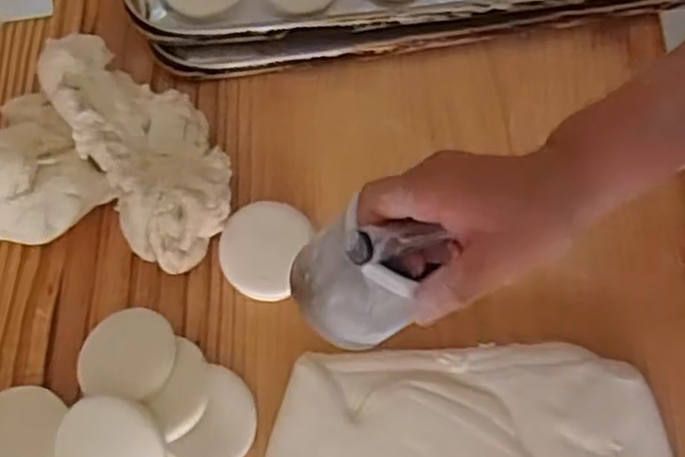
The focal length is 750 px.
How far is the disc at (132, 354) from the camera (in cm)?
51.2
